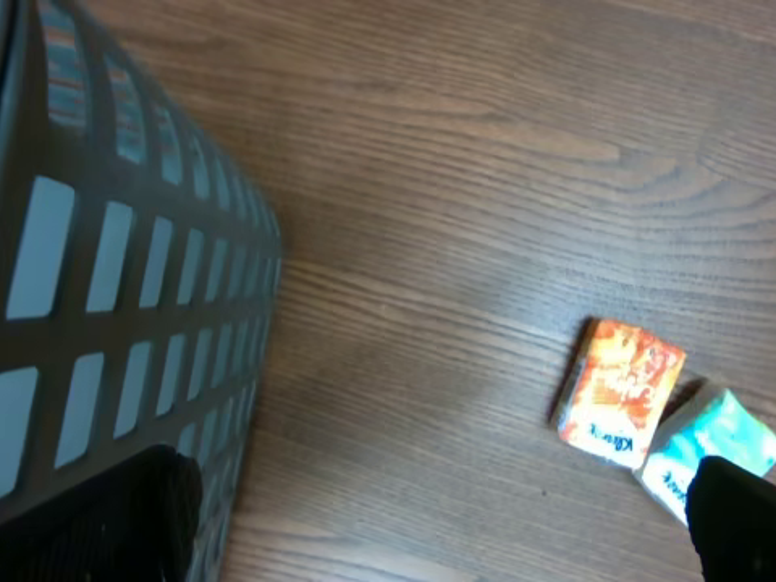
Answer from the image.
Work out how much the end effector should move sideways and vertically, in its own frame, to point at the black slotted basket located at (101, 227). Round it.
left by 0.08 metres, up by 0.03 metres
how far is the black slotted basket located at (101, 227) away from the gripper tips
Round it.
around 0.09 metres
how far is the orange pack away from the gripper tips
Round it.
around 0.23 metres
